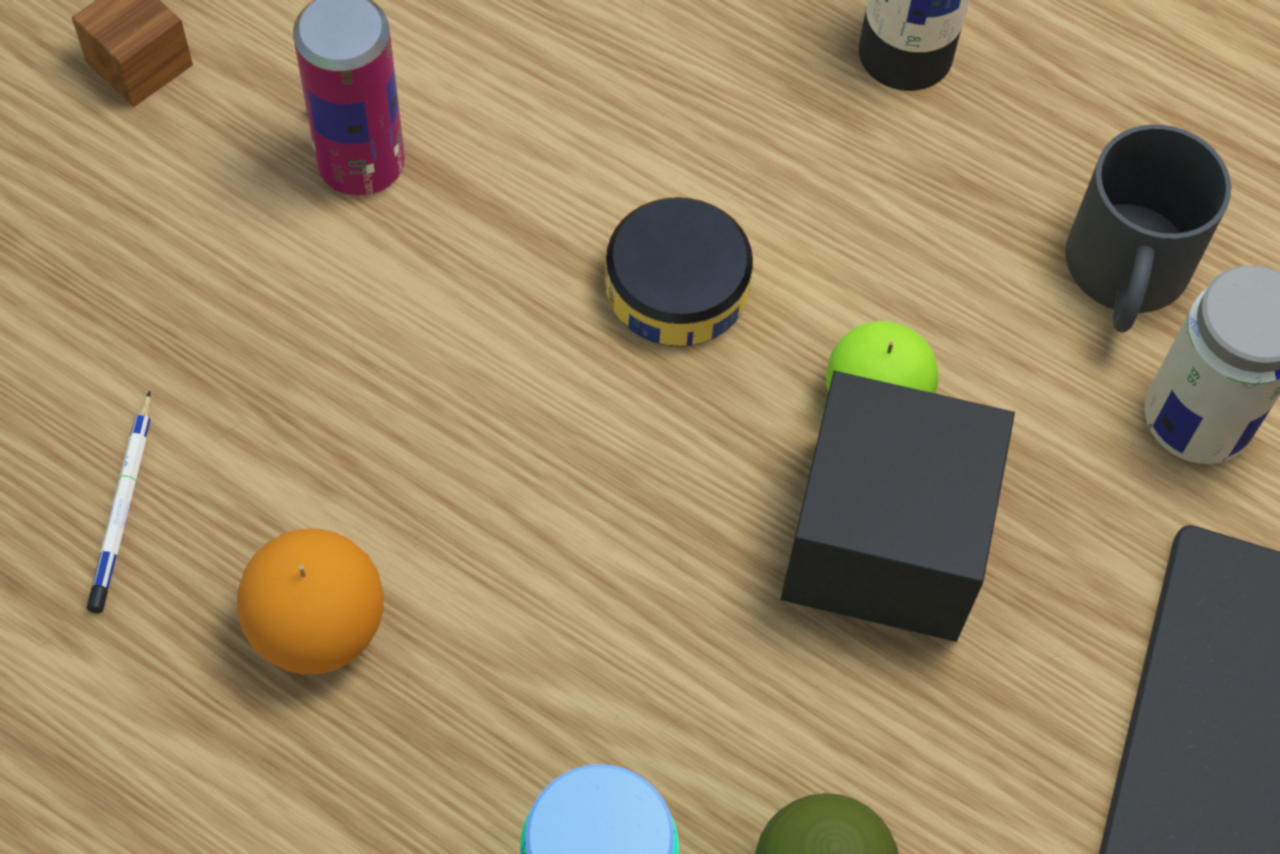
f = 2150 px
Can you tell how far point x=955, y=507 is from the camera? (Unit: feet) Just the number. 3.6
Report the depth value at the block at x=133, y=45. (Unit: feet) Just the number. 4.2
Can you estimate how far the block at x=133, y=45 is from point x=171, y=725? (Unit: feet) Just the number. 1.4
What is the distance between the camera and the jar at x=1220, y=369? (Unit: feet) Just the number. 3.7
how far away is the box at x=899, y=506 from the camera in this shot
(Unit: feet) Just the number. 3.6
